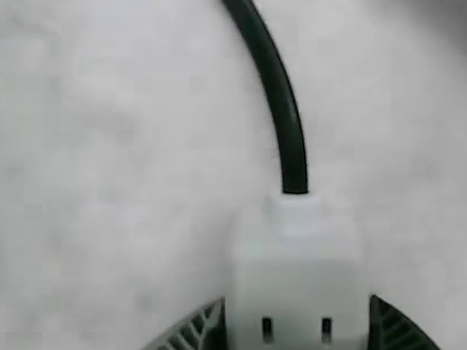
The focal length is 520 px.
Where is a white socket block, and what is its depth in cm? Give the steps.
Position in the image: (299, 296)
Endpoints: (226, 315), (367, 315)
Apparent size = 367 - 226 = 141 px
Real size ≈ 2.9 cm
Depth = focal length · real size / apparent size = 520 · 2.9 / 141 = 10.7 cm
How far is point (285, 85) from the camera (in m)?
0.090
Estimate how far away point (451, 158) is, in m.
0.098
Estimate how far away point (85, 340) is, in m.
0.121
